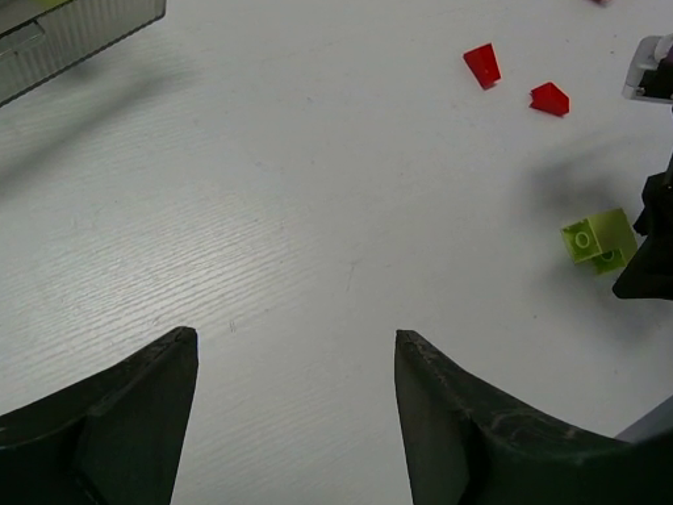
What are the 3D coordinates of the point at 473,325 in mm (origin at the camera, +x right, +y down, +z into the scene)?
(105, 56, 397)

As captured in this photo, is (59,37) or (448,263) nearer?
(59,37)

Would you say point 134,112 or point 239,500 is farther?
point 134,112

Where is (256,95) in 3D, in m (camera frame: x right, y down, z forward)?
(-0.061, -0.119, 0.396)

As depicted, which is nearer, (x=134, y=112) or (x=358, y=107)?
(x=134, y=112)

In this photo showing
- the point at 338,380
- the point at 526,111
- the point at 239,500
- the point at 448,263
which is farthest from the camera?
the point at 526,111

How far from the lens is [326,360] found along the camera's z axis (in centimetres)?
35.4

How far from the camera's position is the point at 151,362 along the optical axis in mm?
111

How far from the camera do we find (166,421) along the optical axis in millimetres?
116

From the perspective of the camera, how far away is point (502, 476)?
2.41 inches

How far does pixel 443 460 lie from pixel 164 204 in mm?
302

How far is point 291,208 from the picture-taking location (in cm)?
37.8

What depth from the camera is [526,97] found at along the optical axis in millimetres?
479

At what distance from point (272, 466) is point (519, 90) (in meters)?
0.384

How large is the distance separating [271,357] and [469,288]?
16.5 centimetres

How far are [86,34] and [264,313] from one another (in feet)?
0.648

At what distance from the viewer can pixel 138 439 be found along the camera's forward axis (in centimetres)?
9.8

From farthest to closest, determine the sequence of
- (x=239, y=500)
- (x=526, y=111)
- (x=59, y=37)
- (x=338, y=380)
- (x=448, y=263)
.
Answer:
(x=526, y=111)
(x=448, y=263)
(x=338, y=380)
(x=239, y=500)
(x=59, y=37)

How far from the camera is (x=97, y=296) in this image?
0.319 metres

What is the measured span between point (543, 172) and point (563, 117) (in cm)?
6.5

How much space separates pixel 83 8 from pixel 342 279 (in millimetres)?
227

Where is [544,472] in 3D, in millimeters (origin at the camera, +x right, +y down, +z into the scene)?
(20, 21, 50)

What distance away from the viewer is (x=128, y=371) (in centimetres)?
10.4
